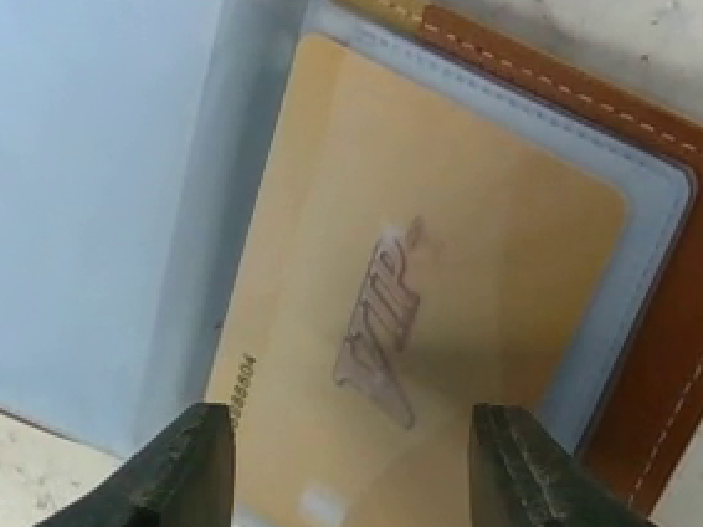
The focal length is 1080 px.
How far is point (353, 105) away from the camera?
0.504ft

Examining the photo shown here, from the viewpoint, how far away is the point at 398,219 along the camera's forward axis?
15.6cm

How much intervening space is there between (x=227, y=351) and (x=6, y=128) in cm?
5.1

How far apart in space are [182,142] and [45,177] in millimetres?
27

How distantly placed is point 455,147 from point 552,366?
33 millimetres

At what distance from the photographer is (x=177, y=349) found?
187 millimetres

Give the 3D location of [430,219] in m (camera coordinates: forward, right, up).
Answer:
(0.152, 0.011, 0.006)

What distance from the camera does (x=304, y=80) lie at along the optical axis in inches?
6.20

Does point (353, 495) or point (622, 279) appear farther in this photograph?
point (353, 495)

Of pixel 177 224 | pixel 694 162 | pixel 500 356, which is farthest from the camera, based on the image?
pixel 177 224

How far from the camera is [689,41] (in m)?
0.151

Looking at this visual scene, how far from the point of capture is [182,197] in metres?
0.174

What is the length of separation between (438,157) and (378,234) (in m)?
0.016

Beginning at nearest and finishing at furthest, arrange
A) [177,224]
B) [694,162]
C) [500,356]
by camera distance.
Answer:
1. [694,162]
2. [500,356]
3. [177,224]

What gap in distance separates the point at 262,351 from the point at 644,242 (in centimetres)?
6.9

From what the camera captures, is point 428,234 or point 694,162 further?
point 428,234

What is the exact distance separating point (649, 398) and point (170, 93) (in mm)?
84

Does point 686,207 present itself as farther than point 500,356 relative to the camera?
No

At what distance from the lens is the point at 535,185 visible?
0.142 m

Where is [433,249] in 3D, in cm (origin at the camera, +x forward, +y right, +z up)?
(15.4, 1.2, 0.2)

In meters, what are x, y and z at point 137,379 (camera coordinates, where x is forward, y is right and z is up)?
(0.192, -0.038, -0.021)

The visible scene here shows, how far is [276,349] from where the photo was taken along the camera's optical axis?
0.578ft

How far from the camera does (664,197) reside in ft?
0.438
